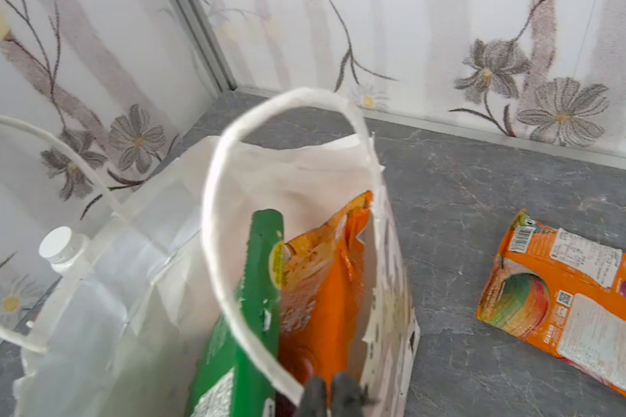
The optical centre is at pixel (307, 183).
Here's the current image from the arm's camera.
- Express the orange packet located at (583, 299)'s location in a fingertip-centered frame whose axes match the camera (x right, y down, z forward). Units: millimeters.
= (244, 57, 272)
